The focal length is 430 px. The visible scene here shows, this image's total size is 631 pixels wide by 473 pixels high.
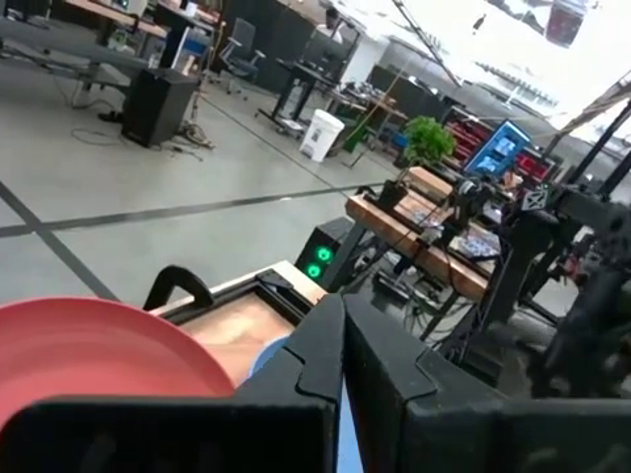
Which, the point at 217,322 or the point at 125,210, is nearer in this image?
the point at 217,322

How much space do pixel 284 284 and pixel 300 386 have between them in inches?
30.62

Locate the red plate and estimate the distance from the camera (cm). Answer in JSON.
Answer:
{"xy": [44, 368], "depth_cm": 28.9}

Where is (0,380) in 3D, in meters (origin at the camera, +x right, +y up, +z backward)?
(-0.198, -0.090, -0.260)

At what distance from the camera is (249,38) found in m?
5.666

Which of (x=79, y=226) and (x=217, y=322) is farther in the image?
(x=79, y=226)

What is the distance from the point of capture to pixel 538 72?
4737 mm

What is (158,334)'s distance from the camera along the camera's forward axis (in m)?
0.345

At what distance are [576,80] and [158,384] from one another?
548.2 cm

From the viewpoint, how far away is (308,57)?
5.569 metres

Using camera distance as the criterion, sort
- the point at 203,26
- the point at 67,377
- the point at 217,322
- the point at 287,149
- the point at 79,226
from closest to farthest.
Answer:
the point at 67,377, the point at 217,322, the point at 79,226, the point at 203,26, the point at 287,149

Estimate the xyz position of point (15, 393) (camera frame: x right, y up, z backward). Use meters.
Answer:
(-0.193, -0.101, -0.266)

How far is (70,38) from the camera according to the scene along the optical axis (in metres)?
3.129

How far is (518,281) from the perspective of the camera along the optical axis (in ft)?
2.296

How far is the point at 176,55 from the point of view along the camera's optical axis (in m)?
3.978

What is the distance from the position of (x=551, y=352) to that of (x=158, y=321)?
1.365ft

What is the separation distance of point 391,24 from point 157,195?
152.74 inches

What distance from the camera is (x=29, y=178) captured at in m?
2.301
